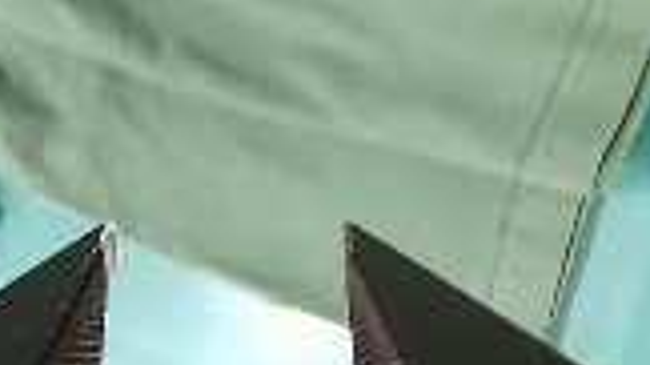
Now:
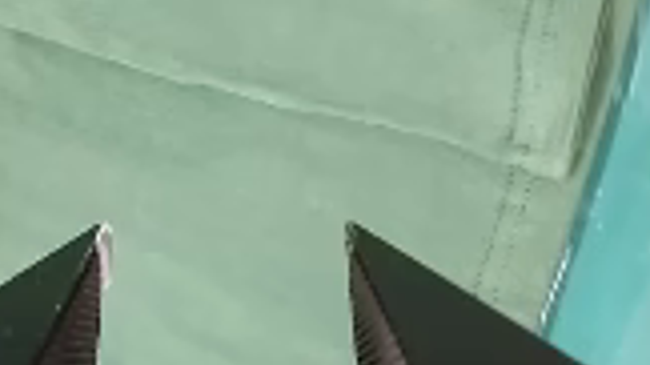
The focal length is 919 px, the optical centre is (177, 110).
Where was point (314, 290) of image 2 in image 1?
hidden
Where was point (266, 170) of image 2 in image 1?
[422, 237]
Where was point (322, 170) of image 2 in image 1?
[483, 243]
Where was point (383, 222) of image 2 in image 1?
[546, 303]
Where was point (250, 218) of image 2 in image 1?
hidden
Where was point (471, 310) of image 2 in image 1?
on the gripper
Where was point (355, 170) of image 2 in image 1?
[518, 246]
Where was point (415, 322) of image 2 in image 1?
on the gripper
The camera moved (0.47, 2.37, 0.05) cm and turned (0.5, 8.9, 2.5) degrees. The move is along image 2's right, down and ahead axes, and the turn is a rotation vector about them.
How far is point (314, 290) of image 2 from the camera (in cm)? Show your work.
In image 1: hidden, so can't triangulate
Estimated depth ≈ 33.9 cm
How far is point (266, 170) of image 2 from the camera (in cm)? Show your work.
In image 1: (422, 237)
Lens distortion: small
With the camera's turn undone = (422, 237) rotated by (-0.5, -8.9, -2.5) degrees = (280, 234)
Disparity in y = 234 − 170 = 64 px
Pixels from centre = 234 − 110 = 124 px
Depth = (focal length × move down − pixels from centre × move ahead) ÷ disparity = (919 × 2.37 − 124 × 0.05) ÷ 64 = (2178.03 − 6.2) ÷ 64 = 2171.83 ÷ 64 = 33.9 cm
